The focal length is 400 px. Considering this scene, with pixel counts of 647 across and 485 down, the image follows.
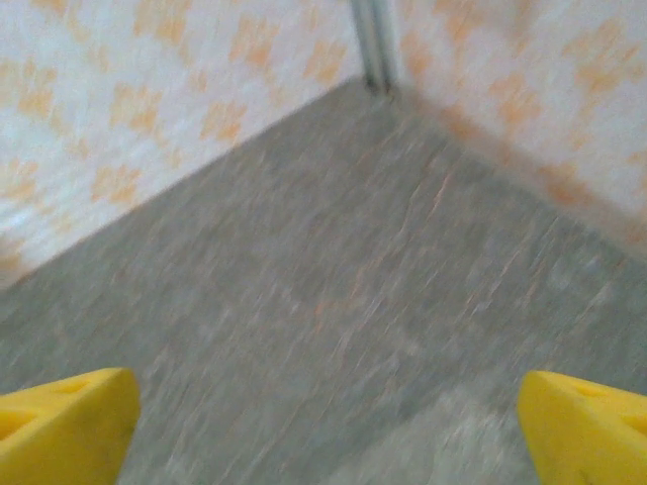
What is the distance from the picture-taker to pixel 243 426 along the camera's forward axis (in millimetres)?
281

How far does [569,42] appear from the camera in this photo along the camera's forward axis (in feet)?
0.930

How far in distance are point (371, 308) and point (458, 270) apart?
7.5 centimetres

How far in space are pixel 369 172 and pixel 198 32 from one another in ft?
0.730

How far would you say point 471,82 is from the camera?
39.9cm

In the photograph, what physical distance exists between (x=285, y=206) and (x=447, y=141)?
0.177m

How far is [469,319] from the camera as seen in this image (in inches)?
11.21

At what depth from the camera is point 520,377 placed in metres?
0.253

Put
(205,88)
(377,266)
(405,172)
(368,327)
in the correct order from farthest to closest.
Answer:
(205,88)
(405,172)
(377,266)
(368,327)

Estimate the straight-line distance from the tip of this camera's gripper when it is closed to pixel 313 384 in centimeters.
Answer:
20.6

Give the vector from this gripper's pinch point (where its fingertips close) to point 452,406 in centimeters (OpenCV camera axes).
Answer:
(8.0, 7.3, 16.0)

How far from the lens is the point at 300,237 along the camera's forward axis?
0.374m

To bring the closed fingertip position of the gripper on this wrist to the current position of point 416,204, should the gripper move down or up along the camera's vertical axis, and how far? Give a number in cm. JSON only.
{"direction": "up", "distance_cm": 6.7}

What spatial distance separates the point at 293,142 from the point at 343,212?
134mm

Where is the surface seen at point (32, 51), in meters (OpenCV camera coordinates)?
(-0.256, -0.164, 0.341)

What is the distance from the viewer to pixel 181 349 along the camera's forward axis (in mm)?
334

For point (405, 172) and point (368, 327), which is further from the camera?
point (405, 172)

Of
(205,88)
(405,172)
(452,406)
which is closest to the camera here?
(452,406)

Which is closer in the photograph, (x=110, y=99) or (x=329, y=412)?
(x=329, y=412)

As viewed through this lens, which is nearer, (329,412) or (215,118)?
(329,412)

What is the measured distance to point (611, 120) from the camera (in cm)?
29.0

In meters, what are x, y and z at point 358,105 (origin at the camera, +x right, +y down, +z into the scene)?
(0.037, -0.161, 0.475)

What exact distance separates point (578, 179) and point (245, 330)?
31.9 cm

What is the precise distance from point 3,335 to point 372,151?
0.425m

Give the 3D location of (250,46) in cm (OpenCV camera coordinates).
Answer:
(-8.5, -21.0, 43.0)

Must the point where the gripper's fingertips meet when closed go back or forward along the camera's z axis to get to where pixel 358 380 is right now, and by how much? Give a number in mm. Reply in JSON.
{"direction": "forward", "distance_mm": 186}

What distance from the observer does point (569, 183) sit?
0.359 metres
